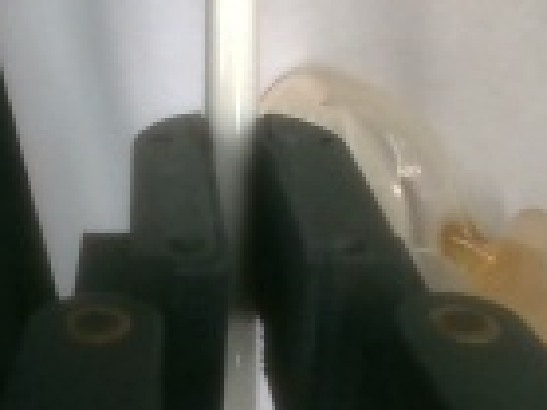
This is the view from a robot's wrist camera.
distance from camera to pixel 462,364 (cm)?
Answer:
Approximately 6.5 cm.
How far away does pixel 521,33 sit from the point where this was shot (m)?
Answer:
Approximately 0.171 m.
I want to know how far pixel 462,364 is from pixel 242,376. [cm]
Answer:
Approximately 3.5 cm.
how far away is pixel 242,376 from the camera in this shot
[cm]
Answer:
Approximately 9.5 cm.
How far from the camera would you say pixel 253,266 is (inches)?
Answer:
Approximately 3.6 in.
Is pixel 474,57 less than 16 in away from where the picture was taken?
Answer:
Yes.
